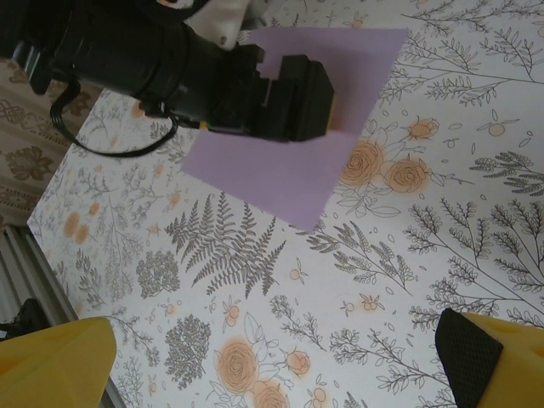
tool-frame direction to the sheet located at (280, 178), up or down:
down
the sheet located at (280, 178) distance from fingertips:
8.7 inches
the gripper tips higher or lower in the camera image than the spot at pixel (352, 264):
lower
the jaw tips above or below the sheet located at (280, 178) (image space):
below
